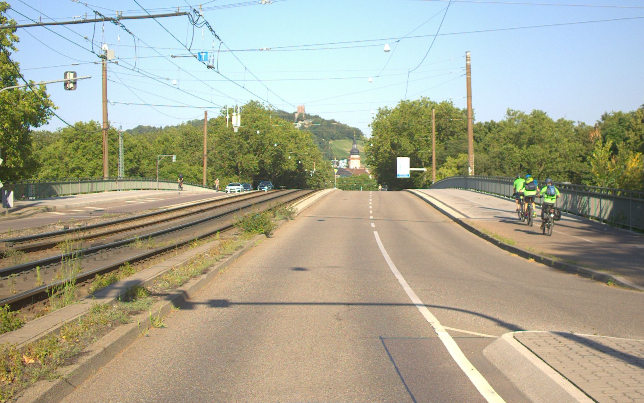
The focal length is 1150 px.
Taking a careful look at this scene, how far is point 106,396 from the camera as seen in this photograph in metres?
8.56

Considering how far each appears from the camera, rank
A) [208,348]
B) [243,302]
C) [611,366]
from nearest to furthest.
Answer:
[611,366], [208,348], [243,302]

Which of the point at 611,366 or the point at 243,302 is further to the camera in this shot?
the point at 243,302

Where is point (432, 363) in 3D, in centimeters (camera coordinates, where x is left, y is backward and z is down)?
(-101, -1030, 148)

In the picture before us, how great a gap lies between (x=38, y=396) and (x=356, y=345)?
14.4ft

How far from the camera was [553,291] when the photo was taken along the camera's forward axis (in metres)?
17.5

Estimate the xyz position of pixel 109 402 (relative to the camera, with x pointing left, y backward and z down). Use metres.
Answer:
(1.53, -8.37, 1.48)

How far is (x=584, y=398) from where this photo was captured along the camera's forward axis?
795 centimetres

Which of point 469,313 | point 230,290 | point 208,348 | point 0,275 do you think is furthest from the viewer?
point 0,275

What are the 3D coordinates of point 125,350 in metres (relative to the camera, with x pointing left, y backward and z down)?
(1.75, -10.32, 1.36)

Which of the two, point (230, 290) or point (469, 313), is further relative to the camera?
point (230, 290)

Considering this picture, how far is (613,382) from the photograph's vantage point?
8465 millimetres

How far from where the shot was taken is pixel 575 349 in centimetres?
1011

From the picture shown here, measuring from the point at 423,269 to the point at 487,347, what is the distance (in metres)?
10.8

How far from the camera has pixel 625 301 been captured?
16.0 meters

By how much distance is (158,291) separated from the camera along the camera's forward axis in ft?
50.6

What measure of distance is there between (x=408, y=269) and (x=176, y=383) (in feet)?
43.6

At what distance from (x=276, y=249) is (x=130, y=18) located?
15.4m

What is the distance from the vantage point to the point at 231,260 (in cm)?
2212

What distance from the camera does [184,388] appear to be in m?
8.90

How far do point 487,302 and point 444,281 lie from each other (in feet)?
11.0

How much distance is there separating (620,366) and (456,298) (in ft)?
23.9
